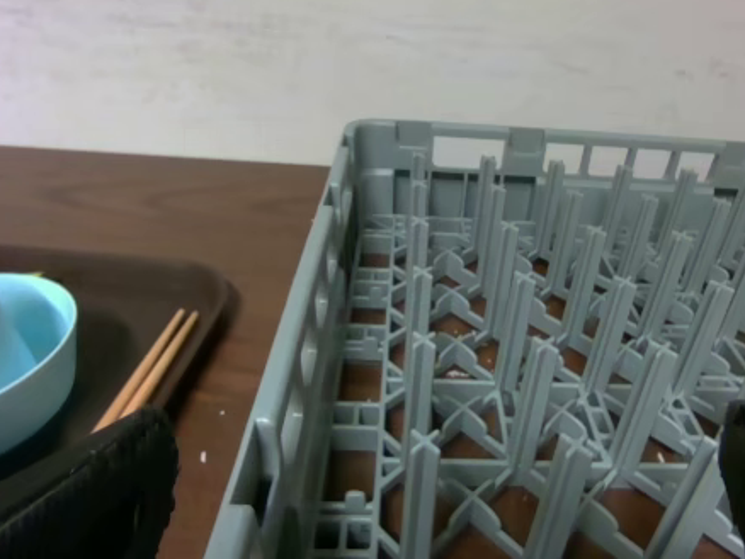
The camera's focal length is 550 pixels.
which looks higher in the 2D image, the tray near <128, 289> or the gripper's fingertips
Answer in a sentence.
In the 2D image, the tray near <128, 289> appears higher than the gripper's fingertips.
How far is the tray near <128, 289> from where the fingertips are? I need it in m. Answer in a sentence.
Measured at the fingertips, my distance to the tray near <128, 289> is 0.368 m.
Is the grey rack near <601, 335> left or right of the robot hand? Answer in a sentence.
Relative to the gripper, the grey rack is on the right.
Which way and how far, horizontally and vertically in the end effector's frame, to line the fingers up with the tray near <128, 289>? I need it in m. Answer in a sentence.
The in-plane displacement from the gripper axis to the tray near <128, 289> amounts to 0.221 m left and 0.116 m down.
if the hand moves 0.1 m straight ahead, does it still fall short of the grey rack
Yes
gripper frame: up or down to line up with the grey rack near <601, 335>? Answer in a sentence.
In the gripper's frame, pointing straight at the grey rack near <601, 335> requires the gripper to move down.
